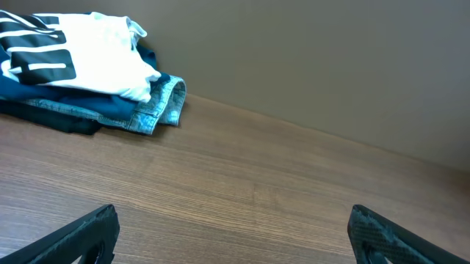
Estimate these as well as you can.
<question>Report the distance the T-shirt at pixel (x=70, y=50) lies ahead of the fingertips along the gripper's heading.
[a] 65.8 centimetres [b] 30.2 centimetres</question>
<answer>b</answer>
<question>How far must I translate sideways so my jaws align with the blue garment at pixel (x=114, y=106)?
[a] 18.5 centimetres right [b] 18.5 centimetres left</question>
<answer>b</answer>
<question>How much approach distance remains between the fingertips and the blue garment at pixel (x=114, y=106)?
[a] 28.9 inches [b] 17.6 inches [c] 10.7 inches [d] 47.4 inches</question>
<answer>c</answer>
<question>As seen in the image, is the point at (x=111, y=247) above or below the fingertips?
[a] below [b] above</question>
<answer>a</answer>
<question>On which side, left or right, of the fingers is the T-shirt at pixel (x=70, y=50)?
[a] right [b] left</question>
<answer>b</answer>
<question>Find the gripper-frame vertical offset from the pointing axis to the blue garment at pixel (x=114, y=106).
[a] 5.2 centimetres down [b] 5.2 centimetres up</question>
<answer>a</answer>
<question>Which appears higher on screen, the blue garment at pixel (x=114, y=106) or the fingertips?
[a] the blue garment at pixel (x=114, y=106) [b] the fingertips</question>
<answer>a</answer>
